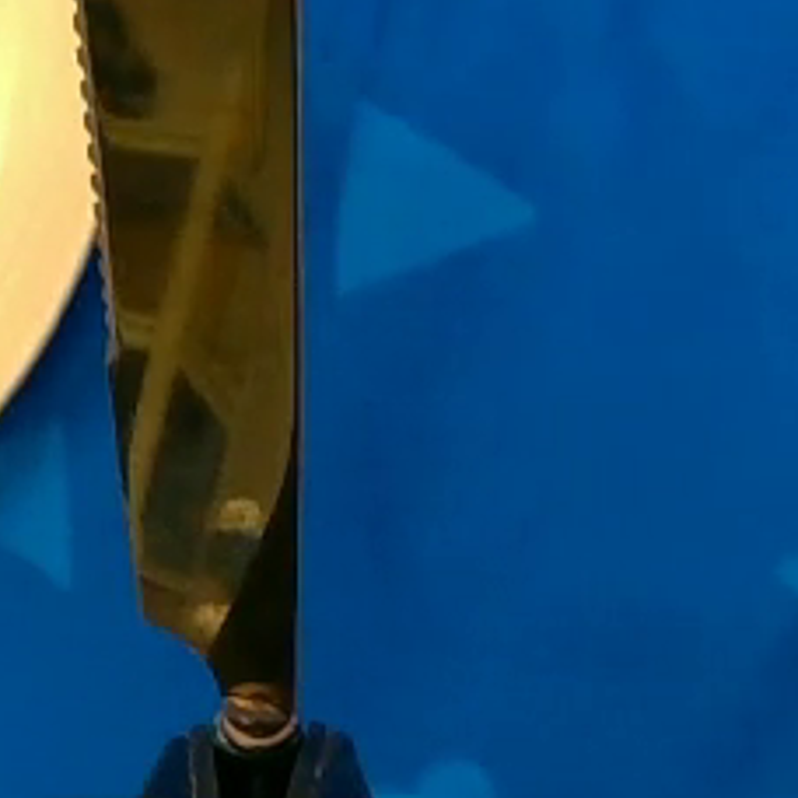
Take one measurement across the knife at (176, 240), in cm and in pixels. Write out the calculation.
Real size ≈ 1.3 cm
Edges: (104, 242), (297, 238)
Size in pixels = √((297 - 104)² + (242 - 238)²) = 193 px
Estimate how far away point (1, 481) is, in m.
0.256
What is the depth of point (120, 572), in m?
0.254
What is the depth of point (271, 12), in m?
0.086
